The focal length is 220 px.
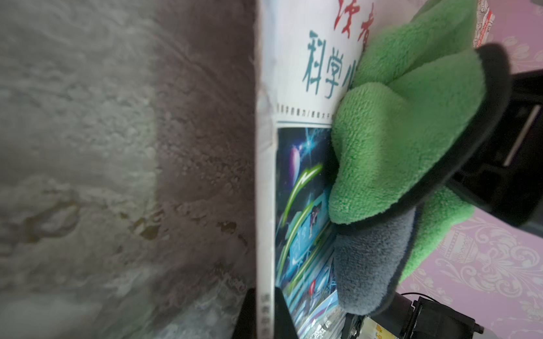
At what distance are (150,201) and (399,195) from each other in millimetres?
114

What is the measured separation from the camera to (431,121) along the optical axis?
0.109 metres

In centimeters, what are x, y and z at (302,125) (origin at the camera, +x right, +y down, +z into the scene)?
(1.4, -1.9, 10.4)

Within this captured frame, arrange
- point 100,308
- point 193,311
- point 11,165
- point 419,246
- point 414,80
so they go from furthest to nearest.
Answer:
point 419,246
point 414,80
point 193,311
point 100,308
point 11,165

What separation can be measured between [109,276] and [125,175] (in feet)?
0.099

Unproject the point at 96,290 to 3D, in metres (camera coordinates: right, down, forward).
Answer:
(-0.052, 0.034, 0.062)

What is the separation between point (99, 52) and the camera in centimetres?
5.0

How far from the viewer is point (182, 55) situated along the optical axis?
63mm

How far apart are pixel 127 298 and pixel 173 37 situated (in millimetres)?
77

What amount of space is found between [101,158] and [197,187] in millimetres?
30

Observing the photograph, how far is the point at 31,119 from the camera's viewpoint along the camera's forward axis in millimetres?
44

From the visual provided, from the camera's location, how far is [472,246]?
22.21 inches

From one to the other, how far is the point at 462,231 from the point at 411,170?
643 mm

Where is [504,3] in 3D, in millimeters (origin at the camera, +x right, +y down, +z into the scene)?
(479, -321, 469)

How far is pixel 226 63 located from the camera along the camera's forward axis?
7.4cm

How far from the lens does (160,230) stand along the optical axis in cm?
7.2

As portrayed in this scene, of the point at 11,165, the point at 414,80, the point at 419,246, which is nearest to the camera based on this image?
the point at 11,165

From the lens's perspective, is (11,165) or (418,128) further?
(418,128)

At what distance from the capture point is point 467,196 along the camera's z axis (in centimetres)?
12.7

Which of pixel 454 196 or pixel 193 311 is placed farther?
pixel 454 196

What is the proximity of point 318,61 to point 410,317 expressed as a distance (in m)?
0.431

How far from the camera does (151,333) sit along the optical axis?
80 millimetres

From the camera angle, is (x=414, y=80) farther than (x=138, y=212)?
Yes
